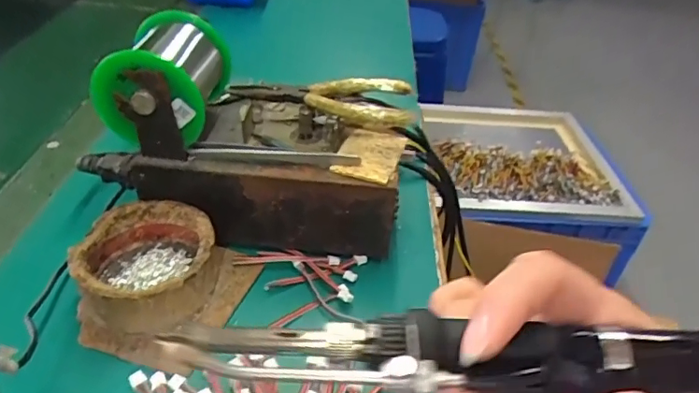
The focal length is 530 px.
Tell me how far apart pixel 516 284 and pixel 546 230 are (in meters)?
0.944

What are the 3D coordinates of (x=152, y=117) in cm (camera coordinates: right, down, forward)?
(-12.4, -5.0, 33.1)

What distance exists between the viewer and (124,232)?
0.364 metres

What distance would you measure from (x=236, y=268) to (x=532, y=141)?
1.149m

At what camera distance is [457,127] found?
4.355 ft

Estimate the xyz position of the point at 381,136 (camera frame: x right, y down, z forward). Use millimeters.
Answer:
(23, -43, 376)

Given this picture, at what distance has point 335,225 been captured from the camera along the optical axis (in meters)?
0.361

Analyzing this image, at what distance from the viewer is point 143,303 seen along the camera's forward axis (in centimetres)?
30.2

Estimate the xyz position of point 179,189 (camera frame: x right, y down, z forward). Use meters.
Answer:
(-0.115, -0.005, 0.356)

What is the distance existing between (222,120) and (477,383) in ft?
0.966

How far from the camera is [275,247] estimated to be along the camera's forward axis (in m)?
0.383

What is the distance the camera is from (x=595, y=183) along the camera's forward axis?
44.70 inches

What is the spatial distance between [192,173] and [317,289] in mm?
114

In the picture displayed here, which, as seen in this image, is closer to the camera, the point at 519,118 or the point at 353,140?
the point at 353,140

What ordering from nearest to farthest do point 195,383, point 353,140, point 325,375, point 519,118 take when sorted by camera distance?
point 325,375 → point 195,383 → point 353,140 → point 519,118

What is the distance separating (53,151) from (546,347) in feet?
1.497

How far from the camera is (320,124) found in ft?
1.254

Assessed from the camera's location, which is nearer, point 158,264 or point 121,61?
point 121,61

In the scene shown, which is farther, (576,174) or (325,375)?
(576,174)

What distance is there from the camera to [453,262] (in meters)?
0.508

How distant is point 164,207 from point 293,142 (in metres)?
0.100

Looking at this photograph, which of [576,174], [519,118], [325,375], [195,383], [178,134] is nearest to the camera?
[325,375]

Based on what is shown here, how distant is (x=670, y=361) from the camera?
162 mm
